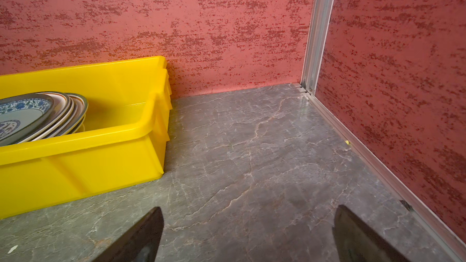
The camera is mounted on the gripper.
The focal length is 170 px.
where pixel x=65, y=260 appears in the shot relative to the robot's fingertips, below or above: below
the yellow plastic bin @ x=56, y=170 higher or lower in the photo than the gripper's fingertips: higher
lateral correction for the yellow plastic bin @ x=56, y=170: left
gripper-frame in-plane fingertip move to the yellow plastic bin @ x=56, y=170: left 0.210 metres, down 0.044 metres
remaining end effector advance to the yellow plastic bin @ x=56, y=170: 0.083 metres
